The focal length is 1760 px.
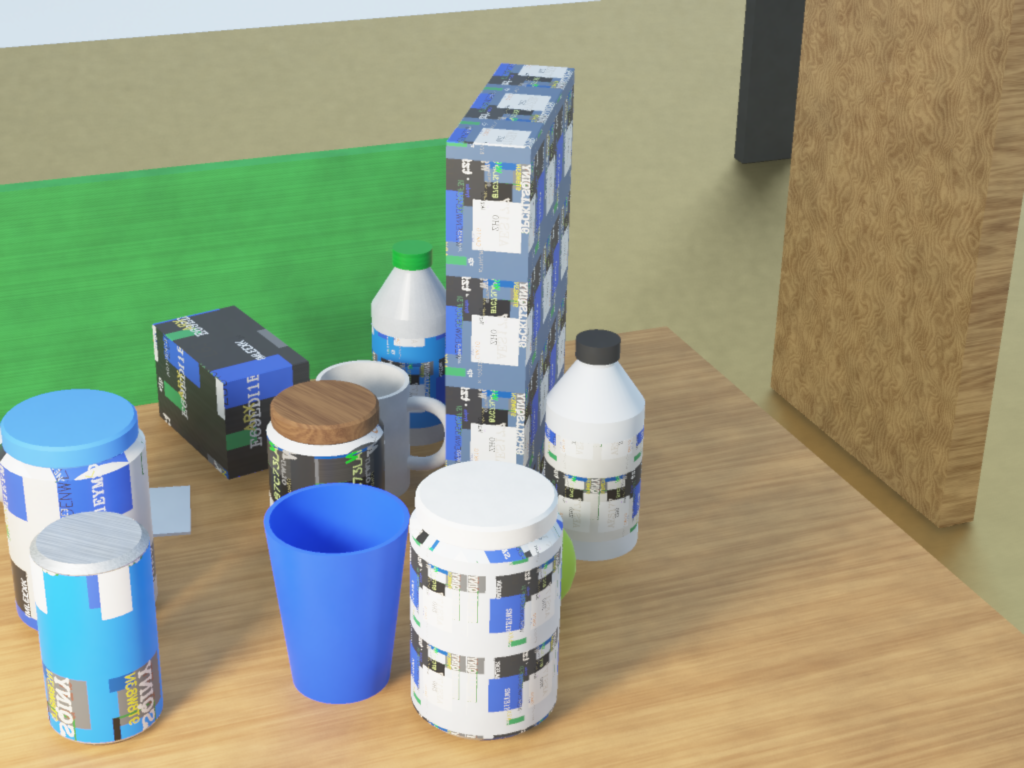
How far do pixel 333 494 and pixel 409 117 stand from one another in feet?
12.709

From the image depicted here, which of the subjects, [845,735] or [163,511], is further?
[163,511]

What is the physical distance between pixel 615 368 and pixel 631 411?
30mm

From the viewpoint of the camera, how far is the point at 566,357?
4.935 feet

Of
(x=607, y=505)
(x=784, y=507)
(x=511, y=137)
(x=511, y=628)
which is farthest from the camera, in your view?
(x=784, y=507)

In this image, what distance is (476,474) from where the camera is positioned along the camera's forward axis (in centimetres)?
101.6

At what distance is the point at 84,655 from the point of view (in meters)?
0.983

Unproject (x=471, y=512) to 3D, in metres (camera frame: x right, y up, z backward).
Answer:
(-0.022, -0.071, -0.977)

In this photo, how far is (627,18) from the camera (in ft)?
19.326

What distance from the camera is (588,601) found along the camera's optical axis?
1.162m

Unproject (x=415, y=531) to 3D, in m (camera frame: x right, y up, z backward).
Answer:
(-0.054, -0.083, -0.993)

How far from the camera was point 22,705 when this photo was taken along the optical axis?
1.048 m

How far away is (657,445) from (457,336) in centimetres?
26.5

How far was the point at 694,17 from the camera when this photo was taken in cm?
592.0

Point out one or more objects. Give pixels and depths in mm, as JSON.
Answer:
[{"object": "cup", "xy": [338, 588], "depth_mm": 1008}]

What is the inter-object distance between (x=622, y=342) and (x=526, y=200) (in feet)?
1.453

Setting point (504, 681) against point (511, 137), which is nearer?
point (504, 681)

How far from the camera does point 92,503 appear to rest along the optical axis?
3.499 ft
